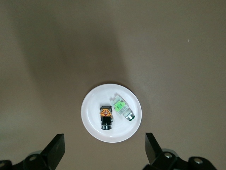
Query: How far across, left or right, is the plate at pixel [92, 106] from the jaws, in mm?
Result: left: 53 millimeters
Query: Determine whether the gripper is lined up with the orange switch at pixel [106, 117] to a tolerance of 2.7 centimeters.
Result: no
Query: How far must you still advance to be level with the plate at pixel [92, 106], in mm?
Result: 265 millimeters
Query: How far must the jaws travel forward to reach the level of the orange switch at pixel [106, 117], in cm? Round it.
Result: 23 centimeters
